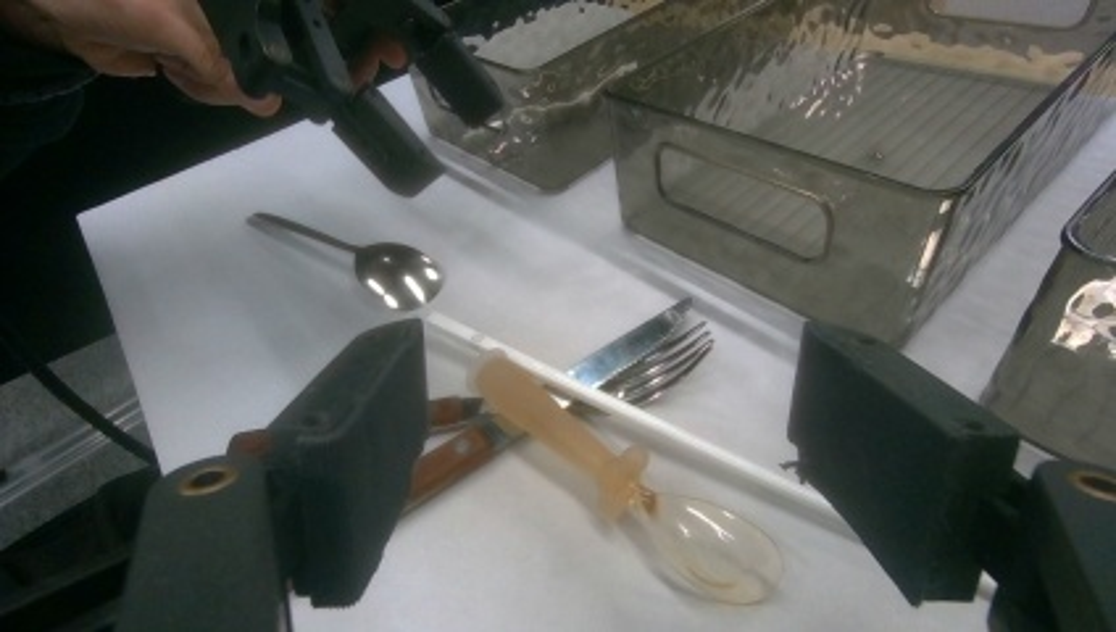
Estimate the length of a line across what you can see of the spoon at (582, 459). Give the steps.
True size ~ 12.6 cm
Endpoints: (474, 386), (771, 589)
Size in the image = sqrt((771 - 474)**2 + (589 - 386)**2) = 360 px
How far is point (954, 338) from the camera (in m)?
0.225
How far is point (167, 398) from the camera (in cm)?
27.6
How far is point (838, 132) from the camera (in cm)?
34.0
